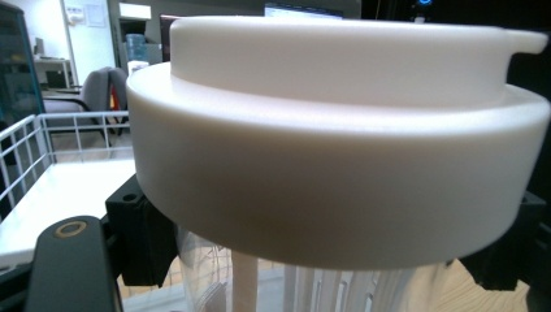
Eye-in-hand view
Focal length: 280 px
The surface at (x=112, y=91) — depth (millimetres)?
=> 3326 mm.
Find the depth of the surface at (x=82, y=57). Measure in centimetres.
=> 385.9 cm.
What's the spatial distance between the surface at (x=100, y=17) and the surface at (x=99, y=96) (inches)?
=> 57.8 in.
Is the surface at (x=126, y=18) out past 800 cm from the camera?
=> No.
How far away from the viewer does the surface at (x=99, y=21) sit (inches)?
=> 147.9 in.
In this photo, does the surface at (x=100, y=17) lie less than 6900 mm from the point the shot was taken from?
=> Yes.
